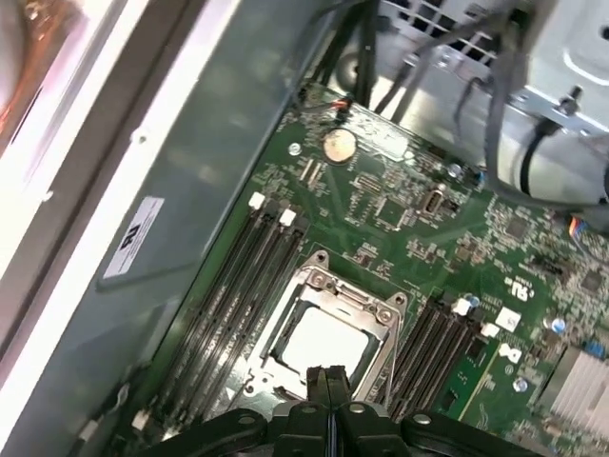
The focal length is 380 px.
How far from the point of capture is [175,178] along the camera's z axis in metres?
0.136

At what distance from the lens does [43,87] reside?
25.7cm

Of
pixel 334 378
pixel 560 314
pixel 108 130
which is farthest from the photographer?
pixel 560 314

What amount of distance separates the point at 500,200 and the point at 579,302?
0.267 feet

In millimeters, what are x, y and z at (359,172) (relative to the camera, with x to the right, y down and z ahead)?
(35, -37, 236)

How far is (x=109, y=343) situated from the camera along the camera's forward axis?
158 millimetres

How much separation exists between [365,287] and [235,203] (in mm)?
97

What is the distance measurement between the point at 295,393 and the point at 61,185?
0.188 meters

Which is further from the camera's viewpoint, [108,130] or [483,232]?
[483,232]

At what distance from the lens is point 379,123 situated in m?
0.236

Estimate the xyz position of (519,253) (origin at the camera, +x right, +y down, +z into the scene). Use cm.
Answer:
(13.6, 1.3, 23.5)

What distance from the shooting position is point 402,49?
25.3cm

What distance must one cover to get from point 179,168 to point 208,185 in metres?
0.042

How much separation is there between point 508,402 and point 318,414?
189mm

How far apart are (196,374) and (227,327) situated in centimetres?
3.7

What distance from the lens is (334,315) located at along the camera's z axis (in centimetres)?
23.0

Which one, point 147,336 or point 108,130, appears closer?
point 108,130

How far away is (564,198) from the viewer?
24.8 centimetres

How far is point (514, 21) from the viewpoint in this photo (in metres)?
0.175

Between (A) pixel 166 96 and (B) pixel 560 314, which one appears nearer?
(A) pixel 166 96

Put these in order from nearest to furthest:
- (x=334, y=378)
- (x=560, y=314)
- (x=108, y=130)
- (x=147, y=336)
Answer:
(x=108, y=130) → (x=334, y=378) → (x=147, y=336) → (x=560, y=314)

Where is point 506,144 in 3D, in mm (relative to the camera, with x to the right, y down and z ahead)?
(135, -58, 248)

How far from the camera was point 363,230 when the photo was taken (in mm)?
236
